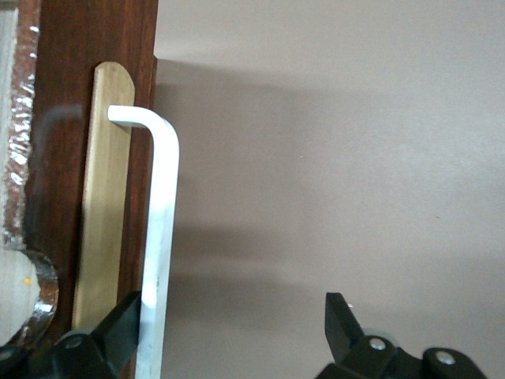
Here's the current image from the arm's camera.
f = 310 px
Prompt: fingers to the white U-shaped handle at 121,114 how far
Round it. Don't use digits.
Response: eleven centimetres

